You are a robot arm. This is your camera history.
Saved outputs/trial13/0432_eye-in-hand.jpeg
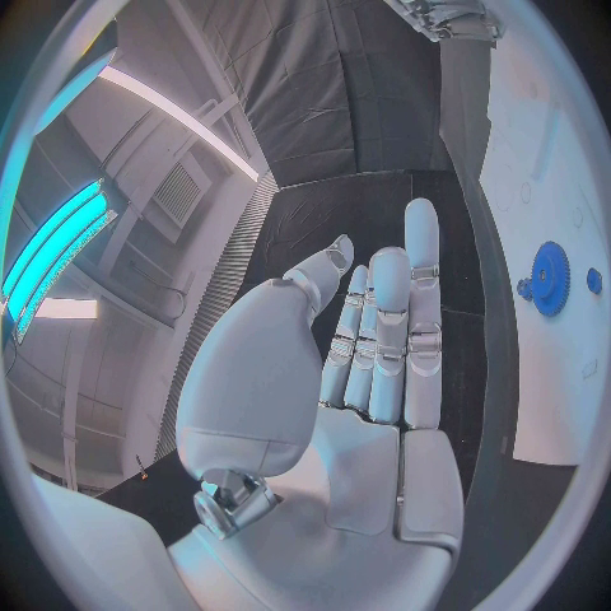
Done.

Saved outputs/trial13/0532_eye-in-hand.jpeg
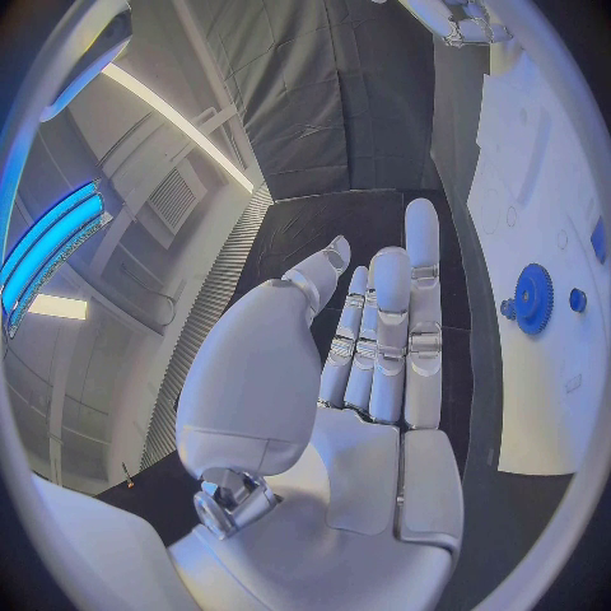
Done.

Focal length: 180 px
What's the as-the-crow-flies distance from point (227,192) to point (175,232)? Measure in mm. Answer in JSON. {"estimate_mm": 825}
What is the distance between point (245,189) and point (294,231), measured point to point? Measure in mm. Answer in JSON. {"estimate_mm": 1147}
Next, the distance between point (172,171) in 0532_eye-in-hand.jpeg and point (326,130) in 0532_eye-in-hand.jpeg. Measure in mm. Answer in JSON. {"estimate_mm": 1747}
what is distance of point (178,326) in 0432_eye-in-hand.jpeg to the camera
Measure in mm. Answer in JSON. {"estimate_mm": 1508}
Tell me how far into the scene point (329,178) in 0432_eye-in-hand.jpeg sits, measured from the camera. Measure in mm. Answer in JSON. {"estimate_mm": 1179}
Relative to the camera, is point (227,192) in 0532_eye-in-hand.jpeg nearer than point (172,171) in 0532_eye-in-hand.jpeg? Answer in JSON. {"estimate": false}
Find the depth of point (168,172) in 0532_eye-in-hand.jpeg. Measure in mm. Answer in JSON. {"estimate_mm": 1188}
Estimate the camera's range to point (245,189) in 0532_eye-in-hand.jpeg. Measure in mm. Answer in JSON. {"estimate_mm": 1807}
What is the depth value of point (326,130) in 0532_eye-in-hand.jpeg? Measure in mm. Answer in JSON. {"estimate_mm": 876}
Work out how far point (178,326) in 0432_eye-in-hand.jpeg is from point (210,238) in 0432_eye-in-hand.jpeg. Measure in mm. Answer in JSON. {"estimate_mm": 869}
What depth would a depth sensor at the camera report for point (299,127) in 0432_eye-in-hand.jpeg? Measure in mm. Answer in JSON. {"estimate_mm": 929}
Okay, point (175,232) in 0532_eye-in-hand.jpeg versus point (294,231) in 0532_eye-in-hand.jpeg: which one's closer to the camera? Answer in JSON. {"estimate": "point (294,231) in 0532_eye-in-hand.jpeg"}
